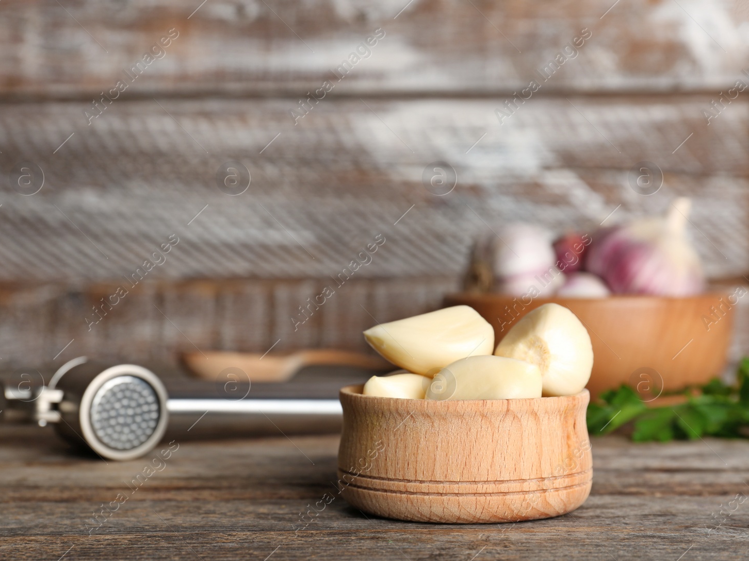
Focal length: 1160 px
> Grasp planning: width of the perforated press plate at (124, 412)? Tell me briefly.
Maybe 29 mm.
> Quick one: depth of the wooden bowl at (633, 335)? Tell me briefly.
Approximately 507 mm.
> The wooden bowl at (633, 335) and the wooden spoon at (275, 363): distance? Tell me briefly.
Somewhere around 180 mm.
> Which is at less depth: the perforated press plate at (124, 412) or the wooden spoon at (275, 363)? Answer in a sentence.
That would be the perforated press plate.
> Tell me the actual length of the wooden bowl at (633, 335). Tell me briefly.
Approximately 126 mm.
